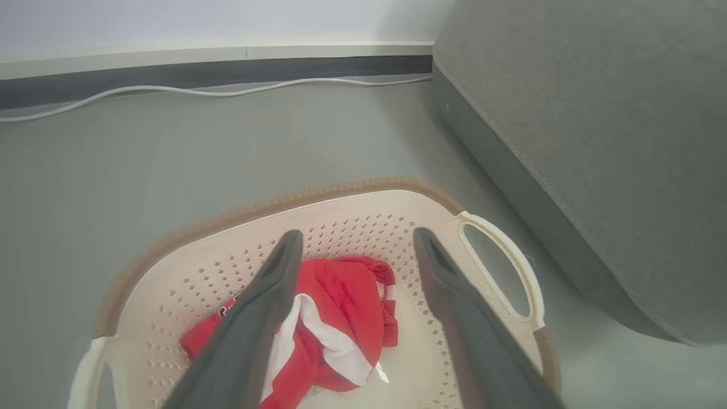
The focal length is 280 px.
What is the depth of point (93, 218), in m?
0.343
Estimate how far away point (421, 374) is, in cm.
31.6
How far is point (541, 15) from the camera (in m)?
0.334
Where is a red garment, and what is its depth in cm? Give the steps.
Position in the image: (339, 325)
Endpoints: (329, 260), (329, 388)
Span in the image = 388 - 260 = 128 px
Real span ≈ 13.1 cm
Distance = focal length * real span / span in the image = 280 * 13.1 / 128 = 28.7 cm
